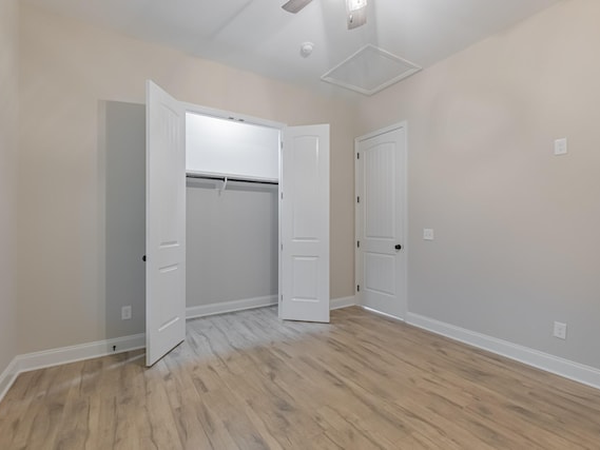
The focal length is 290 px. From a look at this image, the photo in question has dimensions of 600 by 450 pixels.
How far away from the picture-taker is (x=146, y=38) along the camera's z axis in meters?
2.91

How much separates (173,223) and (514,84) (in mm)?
3386

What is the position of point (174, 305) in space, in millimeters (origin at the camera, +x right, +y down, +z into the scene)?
(-1203, 773, 2881)

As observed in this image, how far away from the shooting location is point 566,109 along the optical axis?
2.24 meters

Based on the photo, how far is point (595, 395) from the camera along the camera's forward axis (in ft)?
6.44

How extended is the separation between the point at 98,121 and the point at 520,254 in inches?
156

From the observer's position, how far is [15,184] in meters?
2.39

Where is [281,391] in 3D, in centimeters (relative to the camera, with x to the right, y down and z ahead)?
(-13, 119, 210)

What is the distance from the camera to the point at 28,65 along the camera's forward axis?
8.20 ft

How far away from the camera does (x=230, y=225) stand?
412 cm

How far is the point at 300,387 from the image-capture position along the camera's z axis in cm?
214

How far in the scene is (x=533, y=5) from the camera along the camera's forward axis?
2.32 m

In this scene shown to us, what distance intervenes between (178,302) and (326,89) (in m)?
3.18

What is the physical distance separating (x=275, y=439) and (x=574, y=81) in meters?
3.29

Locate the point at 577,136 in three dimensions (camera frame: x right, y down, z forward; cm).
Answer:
(216, -69, 219)

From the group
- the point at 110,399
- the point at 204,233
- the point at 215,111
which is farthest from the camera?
the point at 204,233

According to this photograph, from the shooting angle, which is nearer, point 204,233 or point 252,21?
point 252,21

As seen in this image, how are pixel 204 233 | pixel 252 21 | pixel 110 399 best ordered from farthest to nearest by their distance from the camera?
pixel 204 233 → pixel 252 21 → pixel 110 399

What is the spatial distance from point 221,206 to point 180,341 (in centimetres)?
179

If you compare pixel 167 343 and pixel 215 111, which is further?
pixel 215 111

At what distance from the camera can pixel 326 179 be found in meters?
3.61

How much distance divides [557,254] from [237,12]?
11.0 feet

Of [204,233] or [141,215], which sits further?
[204,233]
